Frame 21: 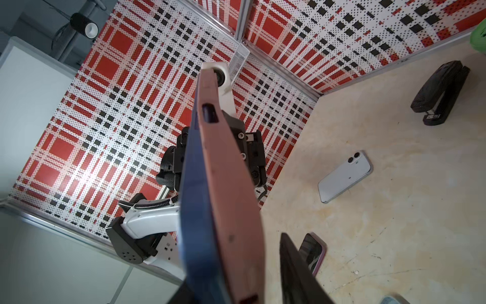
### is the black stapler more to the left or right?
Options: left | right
right

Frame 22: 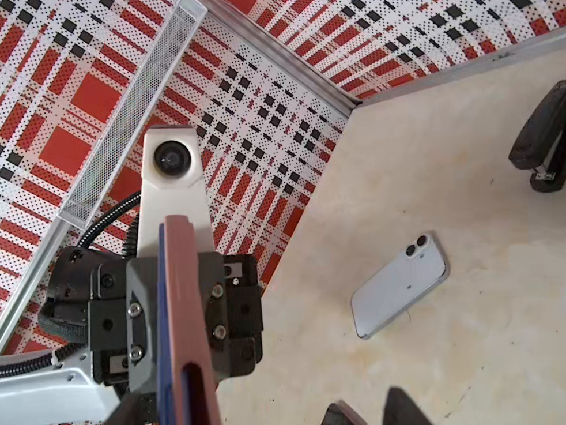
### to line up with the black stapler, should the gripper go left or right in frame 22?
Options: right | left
right

